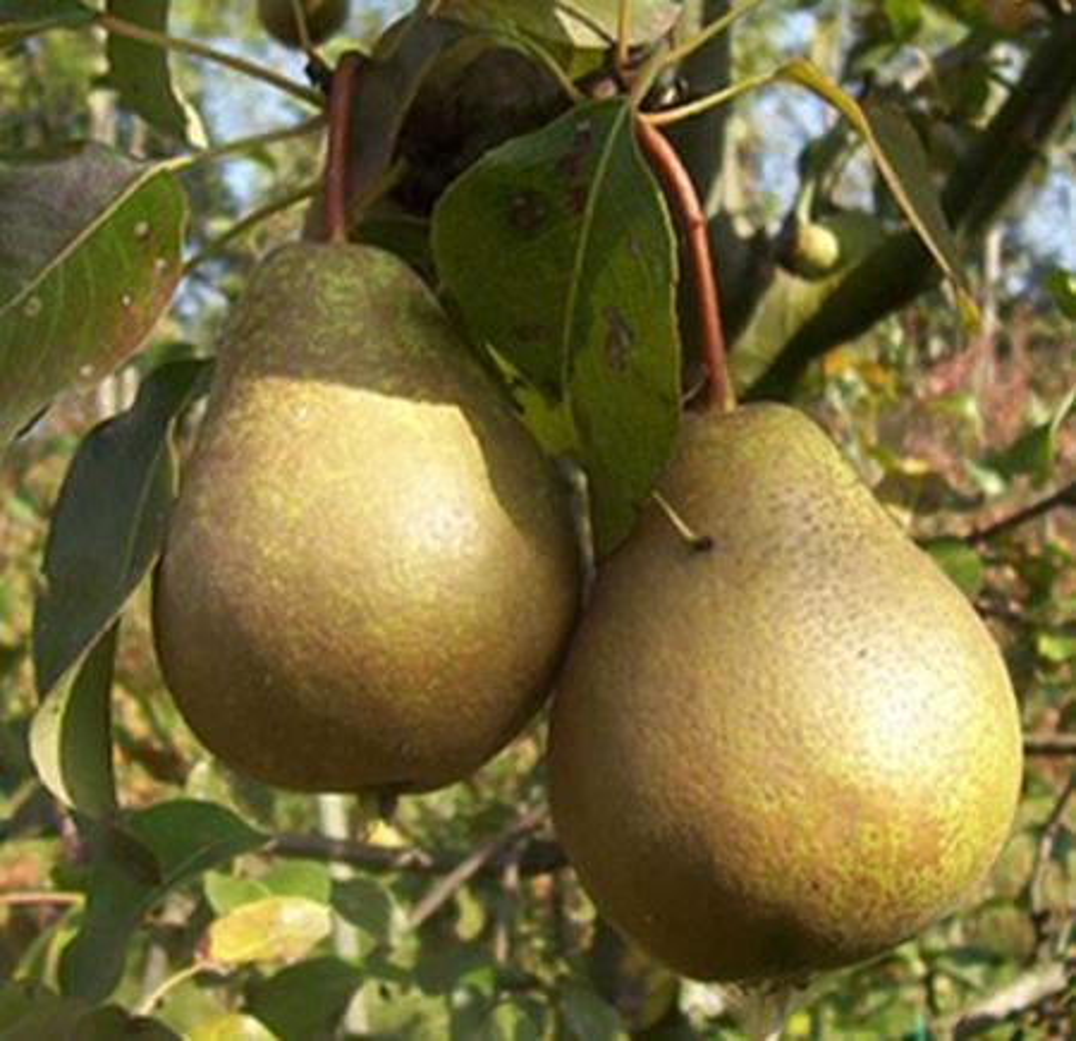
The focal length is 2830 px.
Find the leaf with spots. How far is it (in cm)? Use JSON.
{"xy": [572, 295], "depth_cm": 42.5}
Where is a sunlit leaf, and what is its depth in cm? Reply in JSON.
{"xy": [108, 520], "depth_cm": 45.1}
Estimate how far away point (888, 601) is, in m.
0.421
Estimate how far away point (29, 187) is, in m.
0.445
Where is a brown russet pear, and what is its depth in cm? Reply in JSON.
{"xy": [778, 716], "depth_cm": 40.2}
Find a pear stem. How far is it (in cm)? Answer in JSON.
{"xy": [697, 257], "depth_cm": 45.2}
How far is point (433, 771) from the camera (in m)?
0.416
